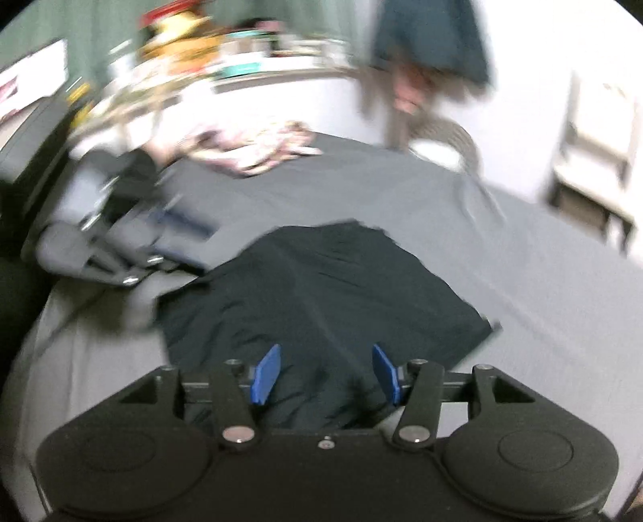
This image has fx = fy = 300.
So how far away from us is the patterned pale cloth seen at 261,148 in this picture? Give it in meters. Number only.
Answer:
0.441
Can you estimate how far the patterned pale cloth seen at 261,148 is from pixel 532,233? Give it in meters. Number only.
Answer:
0.418
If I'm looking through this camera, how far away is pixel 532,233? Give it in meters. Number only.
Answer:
0.317
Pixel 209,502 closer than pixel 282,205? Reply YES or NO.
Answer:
YES.
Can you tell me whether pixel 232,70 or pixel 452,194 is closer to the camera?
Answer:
pixel 452,194
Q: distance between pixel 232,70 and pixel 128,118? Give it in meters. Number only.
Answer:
0.418
